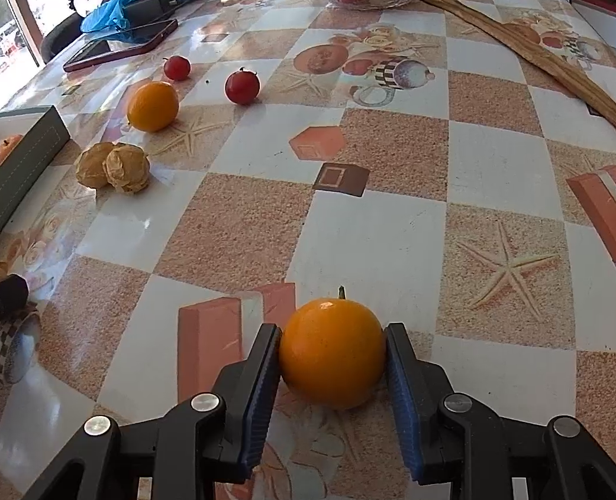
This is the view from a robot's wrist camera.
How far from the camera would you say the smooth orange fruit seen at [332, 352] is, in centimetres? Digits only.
9.7
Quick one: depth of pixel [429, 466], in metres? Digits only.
0.063
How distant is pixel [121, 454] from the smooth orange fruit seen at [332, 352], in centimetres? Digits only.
6.1
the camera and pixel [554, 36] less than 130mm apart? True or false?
false
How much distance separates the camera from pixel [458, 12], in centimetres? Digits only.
28.0
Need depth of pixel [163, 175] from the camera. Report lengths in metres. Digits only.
0.197
